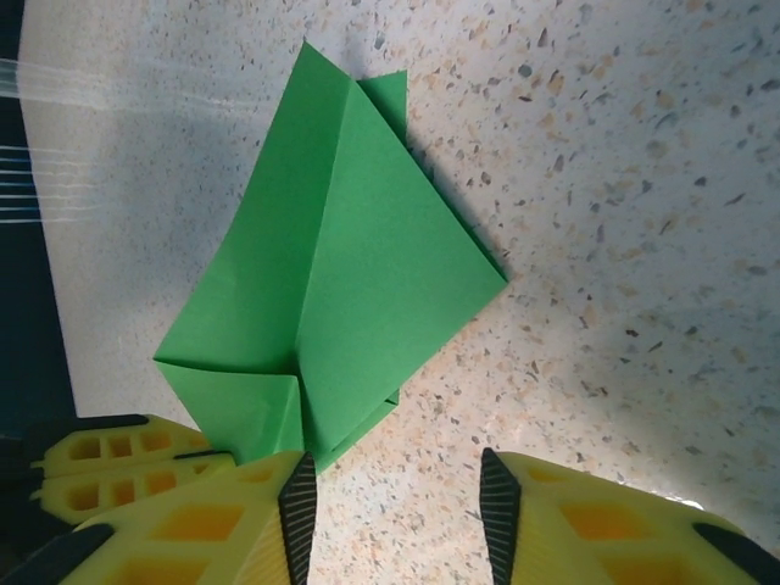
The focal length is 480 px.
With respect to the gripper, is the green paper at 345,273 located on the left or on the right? Left
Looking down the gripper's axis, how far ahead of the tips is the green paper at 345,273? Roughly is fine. 7 centimetres
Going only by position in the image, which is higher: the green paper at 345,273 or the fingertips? The green paper at 345,273
